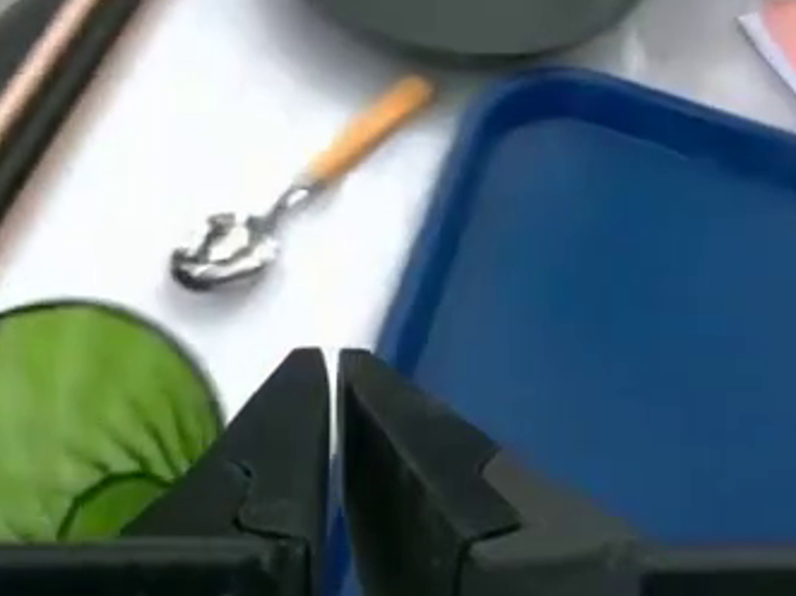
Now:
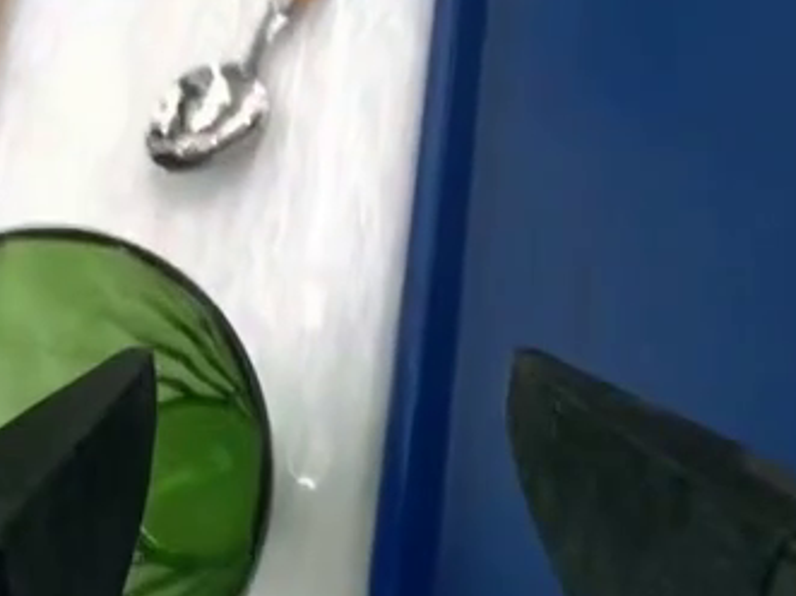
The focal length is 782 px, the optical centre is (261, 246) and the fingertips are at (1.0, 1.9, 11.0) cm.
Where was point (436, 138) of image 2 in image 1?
[403, 311]
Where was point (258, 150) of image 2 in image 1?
[258, 289]
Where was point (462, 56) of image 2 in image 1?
[437, 260]
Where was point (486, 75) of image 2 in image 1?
[453, 279]
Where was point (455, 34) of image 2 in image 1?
[437, 240]
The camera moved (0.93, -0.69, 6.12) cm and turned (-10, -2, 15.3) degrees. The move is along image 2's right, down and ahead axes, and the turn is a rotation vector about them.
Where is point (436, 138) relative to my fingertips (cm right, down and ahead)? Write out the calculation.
Same point in image 1: (403, 311)
Lens distortion: small
Without the rotation = (403, 311) rotated by (10, 2, -15.3) degrees = (426, 132)
Parallax in x = 426 - 436 = -10 px
Pixels from centre = 426 - 261 = 165 px
Depth = (focal length × move right - pixels from centre × move ahead) / parallax = (782 × 0.93 - 165 × 6.12) / (-10) = (727.26 - 1009.8) / (-10) = -282.54 / (-10) = 28.3 cm
Right of the camera = (x - centre x) × depth / focal length = (436 - 261) × 28.3 / 782 = 6.3 cm
Down from the camera = (y - centre y) × depth / focal length = (138 - 246) × 28.3 / 782 = -3.9 cm
From the fingertips = (right, down, depth) - fingertips = (6.3, -3.9, 28.3) - (1.0, 1.9, 11.0) = (5.3, -5.8, 17.3) cm
Between the fingers? no
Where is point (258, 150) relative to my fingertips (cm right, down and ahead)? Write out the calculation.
Same point in image 1: (258, 289)
Lens distortion: small
Without the rotation = (258, 289) rotated by (10, 2, -15.3) degrees = (278, 149)
Parallax in x = 278 - 258 = 20 px
Pixels from centre = 278 - 261 = 17 px
Depth = (focal length × move right - pixels from centre × move ahead) / parallax = (782 × 0.93 - 17 × 6.12) / 20 = (727.26 - 104.04) / 20 = 623.22 / 20 = 31.2 cm
Right of the camera = (x - centre x) × depth / focal length = (258 - 261) × 31.2 / 782 = -0.1 cm
Down from the camera = (y - centre y) × depth / focal length = (150 - 246) × 31.2 / 782 = -3.8 cm
From the fingertips = (right, down, depth) - fingertips = (-0.1, -3.8, 31.2) - (1.0, 1.9, 11.0) = (-1.1, -5.7, 20.2) cm
Between the fingers? no
